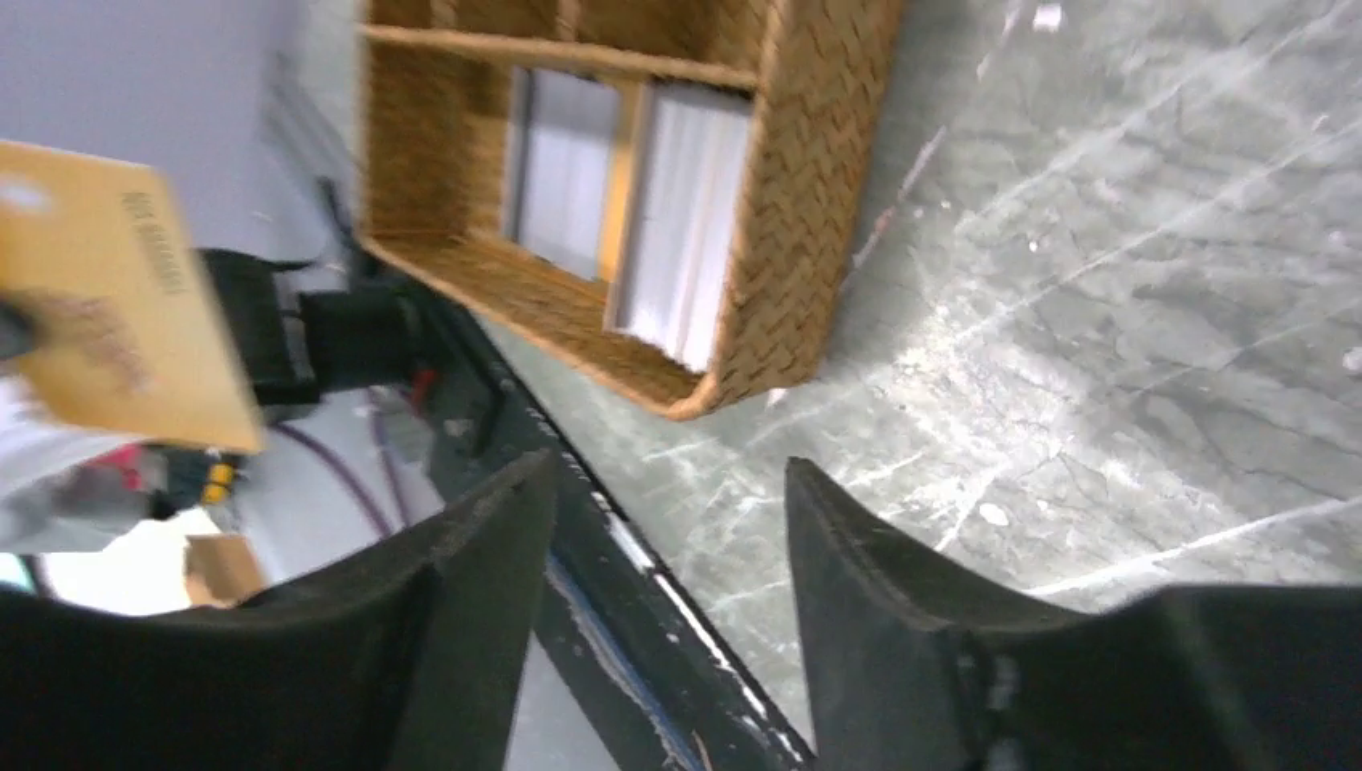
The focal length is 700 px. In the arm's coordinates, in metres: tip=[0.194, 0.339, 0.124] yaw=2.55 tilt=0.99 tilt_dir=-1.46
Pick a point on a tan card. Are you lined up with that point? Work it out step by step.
Tan card: pixel (129, 370)
Spot straight below the gripper: (916, 395)
Offset right in the image ≈ -0.107 m
Offset up in the image ≈ 0.019 m
Image right, in the arm's axes = (cos(yaw), sin(yaw)) = (cos(2.55), sin(2.55)) = (-0.830, 0.558)
Image up, in the arm's axes = (-sin(yaw), cos(yaw)) = (-0.558, -0.830)
Move = offset right * image right + offset up * image up = -0.107 * (-0.830, 0.558) + 0.019 * (-0.558, -0.830) = (0.078, -0.075) m
Target = tip + move = (0.194, 0.339) + (0.078, -0.075) = (0.272, 0.264) m
Distance to move = sqrt(0.078^2 + (-0.075)^2) = 0.108 m
Lined up (within 0.02 m)? 0.108 >= 0.02, so no
